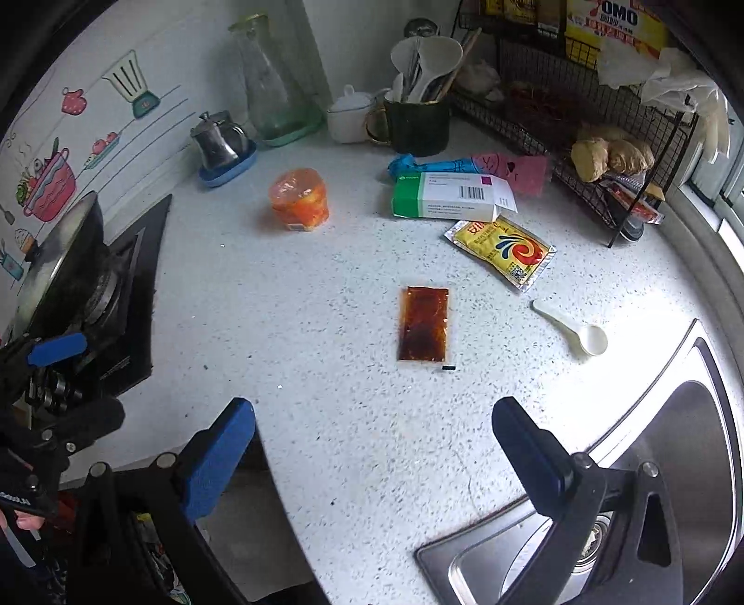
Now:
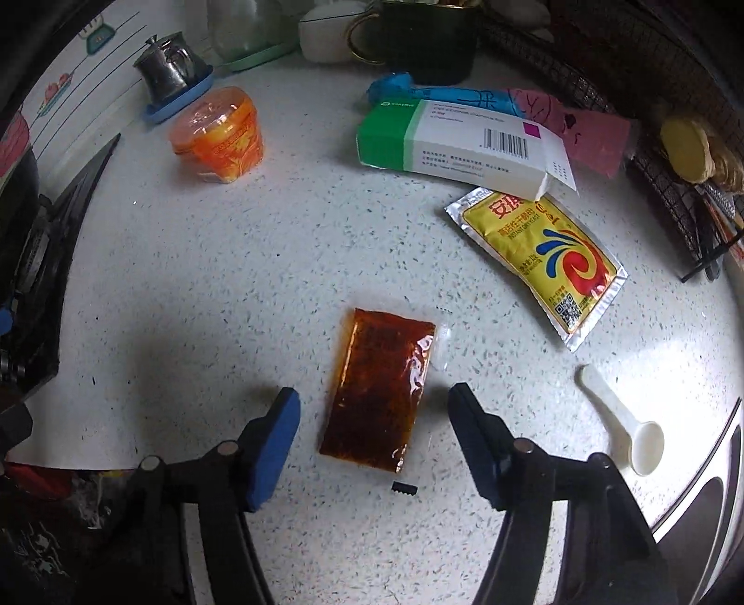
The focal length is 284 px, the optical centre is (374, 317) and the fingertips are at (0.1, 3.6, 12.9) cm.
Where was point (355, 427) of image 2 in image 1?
[416, 342]
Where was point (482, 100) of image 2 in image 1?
[456, 167]
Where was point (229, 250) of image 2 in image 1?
[323, 268]
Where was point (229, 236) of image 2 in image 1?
[320, 261]
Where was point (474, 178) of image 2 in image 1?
[457, 215]
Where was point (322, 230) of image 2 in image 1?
[380, 253]
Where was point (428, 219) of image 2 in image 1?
[436, 241]
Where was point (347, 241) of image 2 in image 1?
[395, 257]
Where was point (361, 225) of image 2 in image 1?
[401, 248]
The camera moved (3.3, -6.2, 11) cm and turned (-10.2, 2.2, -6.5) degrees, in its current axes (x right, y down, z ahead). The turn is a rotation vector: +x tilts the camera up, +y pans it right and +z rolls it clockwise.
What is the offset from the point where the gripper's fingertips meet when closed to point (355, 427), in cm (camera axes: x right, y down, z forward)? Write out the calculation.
In image 1: (416, 342)
Lens distortion: small
Without the rotation = (416, 342) rotated by (10.2, -2.2, 6.5) degrees = (405, 295)
Shift in y = 295 − 427 = -132 px
Pixels from centre = 295 − 317 = -22 px
Depth = (focal length × move down − pixels from centre × move ahead) ÷ shift = (284 × (-6.2) − (-22) × 11) ÷ (-132) = (-1760.8 − (-242)) ÷ (-132) = -1518.8 ÷ (-132) = 11.5 cm
Right of the camera ≈ -0.8 cm
Down from the camera ≈ 4.7 cm
From the fingertips = (right, down, depth) − fingertips = (-0.8, 4.7, 11.5) − (0.1, 3.6, 12.9) = (-0.9, 1.1, -1.4) cm
Is that point where the fingertips would close? yes
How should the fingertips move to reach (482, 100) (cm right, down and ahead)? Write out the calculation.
In image 1: (456, 167)
Lens distortion: too large to triangulate
Depth ≈ 13.6 cm
Right of the camera ≈ 7.1 cm
Down from the camera ≈ -14.2 cm
From the fingertips = (right, down, depth) − fingertips = (7.1, -14.2, 13.6) − (0.1, 3.6, 12.9) = (7.0, -17.8, 0.7) cm
Is that point where the fingertips would close? no
